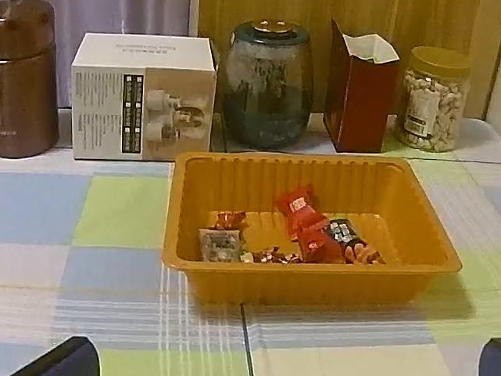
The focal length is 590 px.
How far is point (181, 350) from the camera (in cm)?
49.3
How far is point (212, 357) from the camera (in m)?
0.493
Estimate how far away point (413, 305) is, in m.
0.573
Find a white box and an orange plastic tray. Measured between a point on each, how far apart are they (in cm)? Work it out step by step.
White box: at (142, 95), depth ≈ 71.2 cm
Orange plastic tray: at (377, 194), depth ≈ 69.7 cm
Offset across the image ≈ 31.5 cm
Depth offset = 71.2 − 69.7 = 1.5 cm
Distance = √(offset across the image² + depth offset²) = √(31.5² + 1.5²) = 31.5 cm
